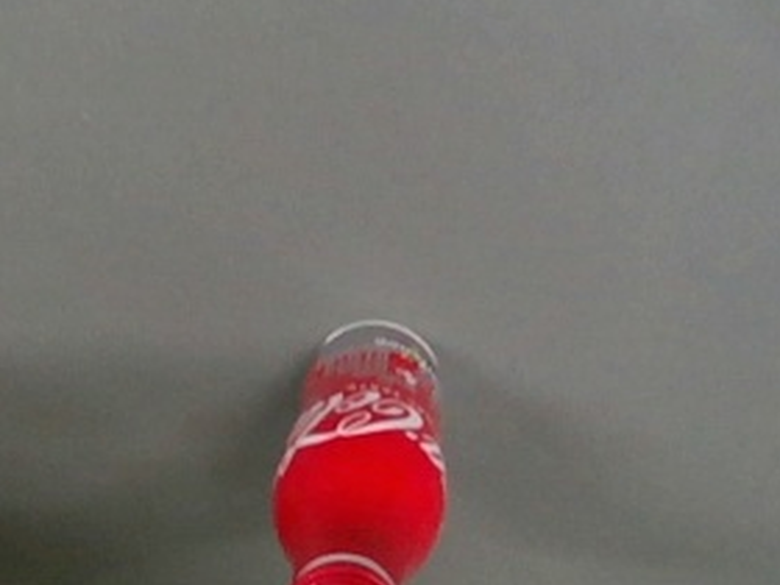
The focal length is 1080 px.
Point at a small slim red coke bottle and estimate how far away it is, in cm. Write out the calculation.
Position in the image: (360, 474)
Opposite edges: (274, 508), (444, 508)
Size in pixels = 444 - 274 = 170 px
Physical size: about 4.7 cm
Distance = focal length * physical size / size in pixels = 1080 * 4.7 / 170 = 29.9 cm
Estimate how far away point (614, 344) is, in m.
0.42
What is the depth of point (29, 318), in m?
0.42
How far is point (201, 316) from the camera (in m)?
0.42
